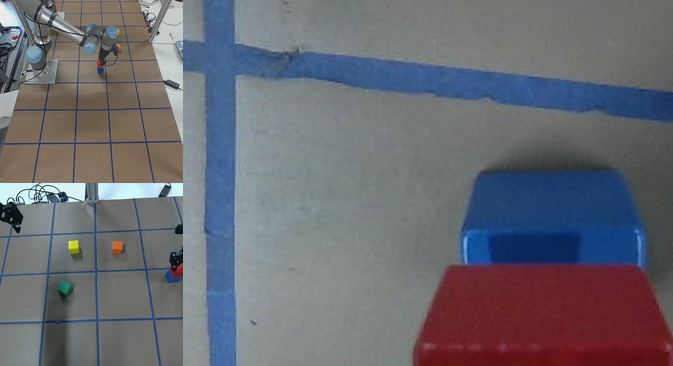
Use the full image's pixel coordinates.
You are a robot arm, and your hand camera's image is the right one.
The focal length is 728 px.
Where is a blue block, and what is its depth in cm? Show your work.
Pixel: (551, 221)
Endpoints: (465, 215), (639, 218)
Apparent span = √((639 − 465)² + (218 − 215)²) = 174 px
Real span ≈ 4.8 cm
Distance from the camera = focal length × real span / apparent span = 728 × 4.8 / 174 = 20.1 cm
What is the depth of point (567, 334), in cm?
14.6
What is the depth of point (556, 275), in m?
0.175
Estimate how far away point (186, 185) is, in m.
0.249
